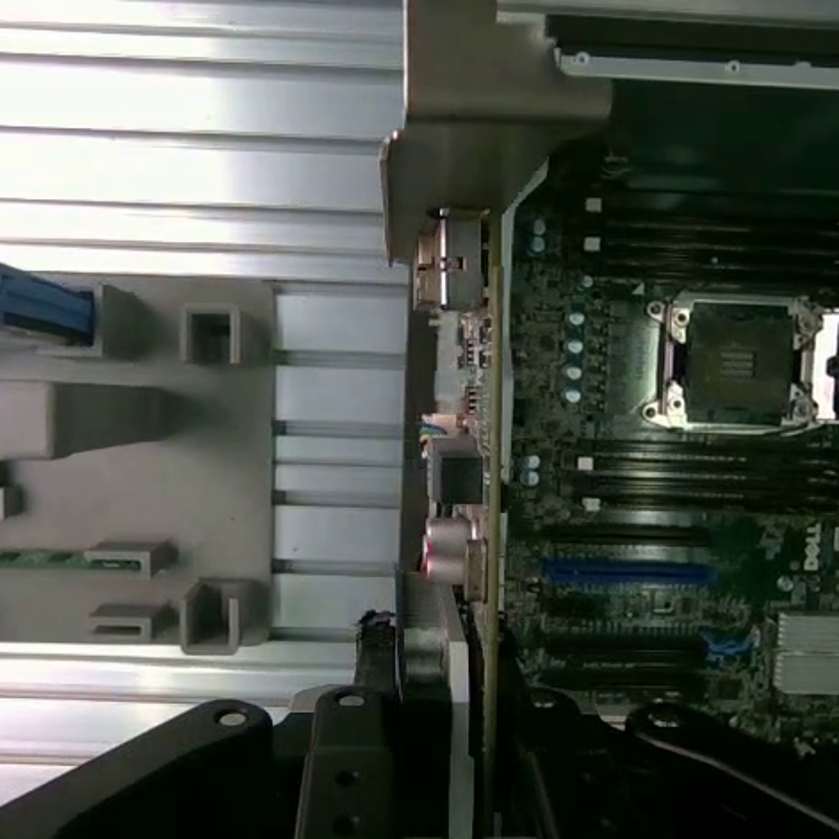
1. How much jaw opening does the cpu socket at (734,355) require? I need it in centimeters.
8 centimeters
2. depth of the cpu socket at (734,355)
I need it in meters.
0.38 meters
